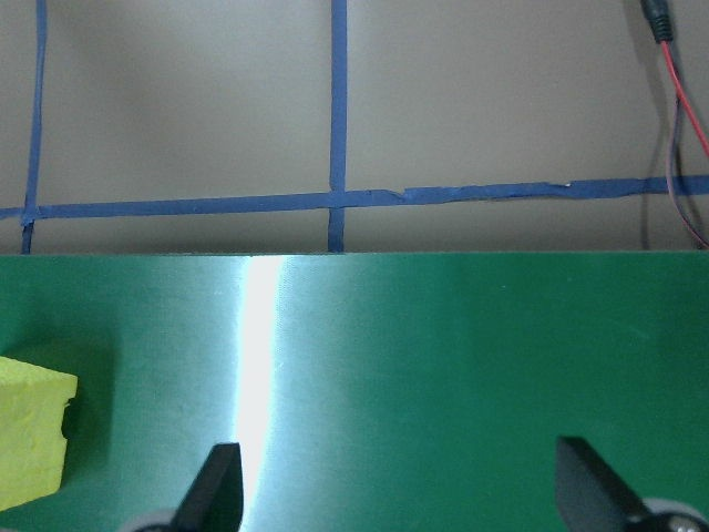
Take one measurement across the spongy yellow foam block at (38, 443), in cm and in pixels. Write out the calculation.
True size ≈ 6.5 cm
Edges: (38, 367), (38, 497)
Size in the image = 497 − 367 = 130 px
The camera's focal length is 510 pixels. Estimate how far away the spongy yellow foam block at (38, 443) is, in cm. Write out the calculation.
Depth = focal length × true size / size in the image = 510 × 6.5 / 130 = 25.5 cm
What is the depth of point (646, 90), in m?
0.263
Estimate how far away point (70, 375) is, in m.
0.272
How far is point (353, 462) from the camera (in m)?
0.226
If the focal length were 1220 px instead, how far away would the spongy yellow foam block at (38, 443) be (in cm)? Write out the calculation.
Depth = focal length × true size / size in the image = 1220 × 6.5 / 130 = 61.0 cm
